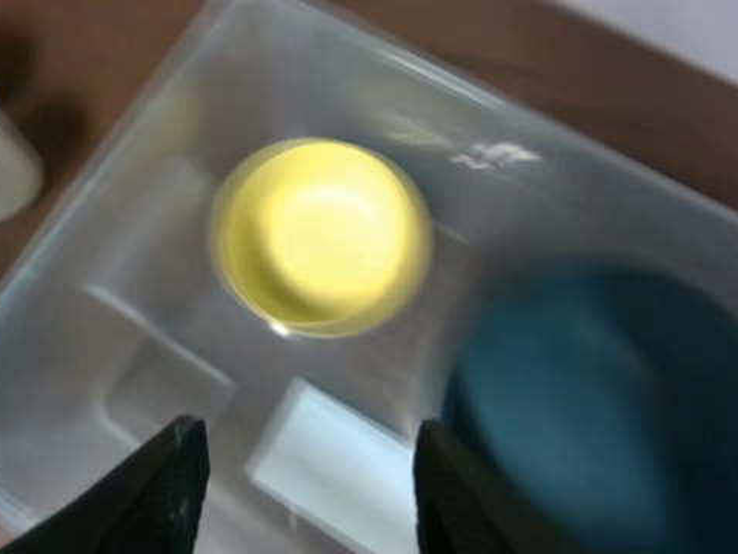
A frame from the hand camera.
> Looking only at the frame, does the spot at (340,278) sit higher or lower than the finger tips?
higher
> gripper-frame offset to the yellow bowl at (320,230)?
9 millimeters right, 40 millimeters down, 244 millimeters forward
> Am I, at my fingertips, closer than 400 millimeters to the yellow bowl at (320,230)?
yes
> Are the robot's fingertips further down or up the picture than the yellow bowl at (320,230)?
down
